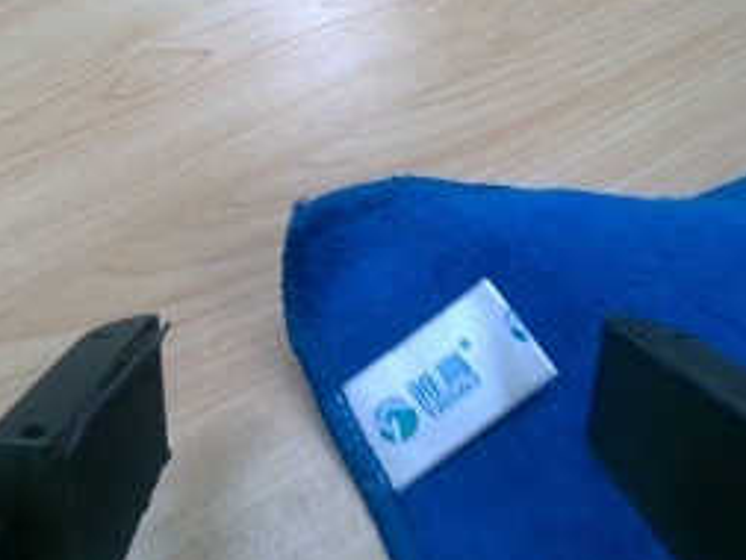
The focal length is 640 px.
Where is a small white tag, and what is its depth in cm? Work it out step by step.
Location: (458, 372)
Edges: (370, 439), (521, 326)
Span in the image = sqrt((521 - 370)^2 + (439 - 326)^2) = 189 px
Physical span ≈ 3.6 cm
Depth = focal length * physical span / span in the image = 640 * 3.6 / 189 = 12.2 cm
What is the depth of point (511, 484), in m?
0.118
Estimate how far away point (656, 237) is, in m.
0.136
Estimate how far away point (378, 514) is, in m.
0.116
